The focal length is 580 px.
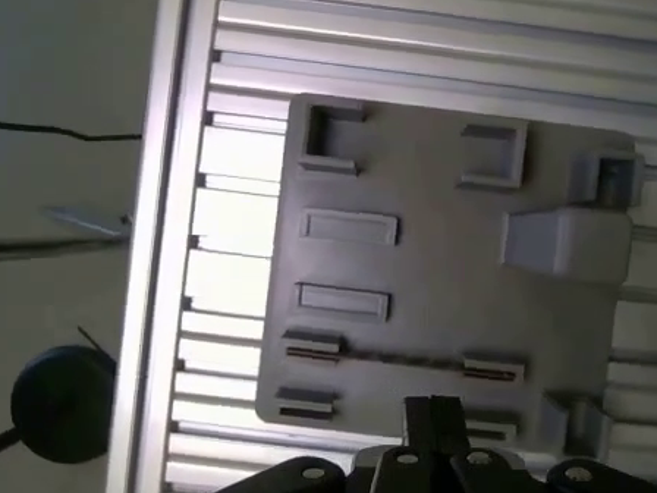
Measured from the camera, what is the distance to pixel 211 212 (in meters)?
0.38

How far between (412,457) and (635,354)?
0.967 ft

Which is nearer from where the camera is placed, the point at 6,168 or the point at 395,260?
the point at 395,260

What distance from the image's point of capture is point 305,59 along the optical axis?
367 mm

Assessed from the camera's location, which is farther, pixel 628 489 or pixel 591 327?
pixel 591 327

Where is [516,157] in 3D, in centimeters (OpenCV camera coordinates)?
(10.5, -4.9, 31.4)

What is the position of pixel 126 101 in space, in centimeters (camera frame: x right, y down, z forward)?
(-40.2, -29.0, 119.9)

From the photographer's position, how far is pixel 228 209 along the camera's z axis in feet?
1.23

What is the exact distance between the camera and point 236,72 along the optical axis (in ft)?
1.22

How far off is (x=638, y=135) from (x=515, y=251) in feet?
0.40

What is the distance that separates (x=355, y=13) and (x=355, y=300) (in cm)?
18.0

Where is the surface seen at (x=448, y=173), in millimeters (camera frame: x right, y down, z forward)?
(74, -45, 352)

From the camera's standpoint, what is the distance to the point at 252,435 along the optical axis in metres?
0.38

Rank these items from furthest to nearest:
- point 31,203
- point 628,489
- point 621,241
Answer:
point 31,203 > point 621,241 > point 628,489

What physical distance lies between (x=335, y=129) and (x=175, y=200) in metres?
0.11

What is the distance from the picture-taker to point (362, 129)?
0.36 m

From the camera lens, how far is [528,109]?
0.35 m

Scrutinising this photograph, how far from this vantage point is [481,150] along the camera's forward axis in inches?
13.74

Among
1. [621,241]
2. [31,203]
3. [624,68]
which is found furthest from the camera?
[31,203]

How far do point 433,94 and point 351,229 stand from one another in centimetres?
10.0

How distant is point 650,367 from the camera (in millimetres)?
352

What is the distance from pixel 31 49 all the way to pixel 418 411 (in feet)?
4.28

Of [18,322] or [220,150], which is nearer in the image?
[220,150]
